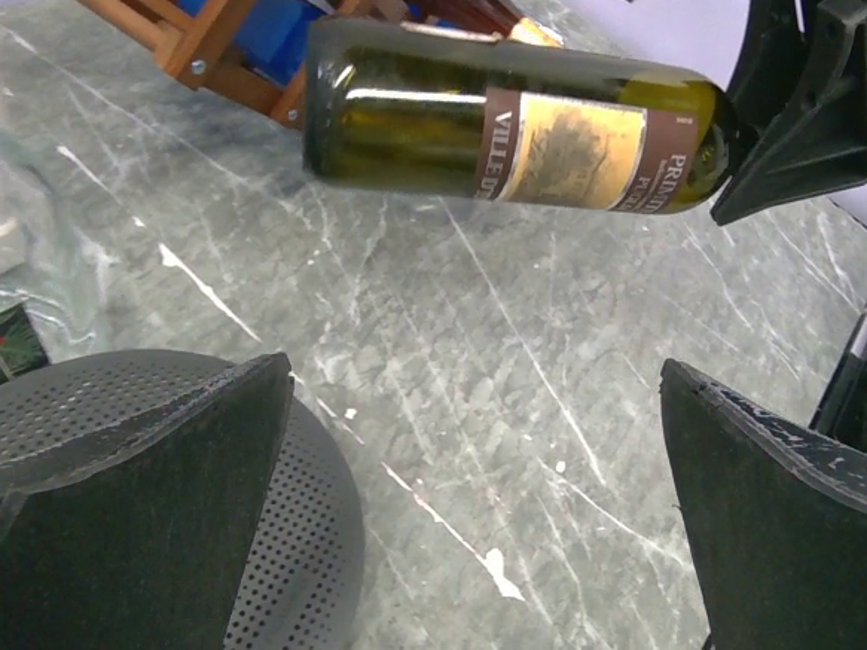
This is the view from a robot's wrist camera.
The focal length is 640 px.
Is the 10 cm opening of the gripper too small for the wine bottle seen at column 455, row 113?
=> No.
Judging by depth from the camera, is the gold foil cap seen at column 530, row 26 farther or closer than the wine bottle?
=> farther
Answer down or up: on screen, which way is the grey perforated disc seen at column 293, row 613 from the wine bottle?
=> down
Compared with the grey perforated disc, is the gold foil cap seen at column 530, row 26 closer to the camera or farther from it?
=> farther
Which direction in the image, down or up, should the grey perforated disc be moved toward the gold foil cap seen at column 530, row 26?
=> up
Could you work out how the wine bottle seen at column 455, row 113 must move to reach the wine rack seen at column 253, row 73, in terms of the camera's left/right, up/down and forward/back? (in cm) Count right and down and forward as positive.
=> (-12.8, -5.7, +11.4)
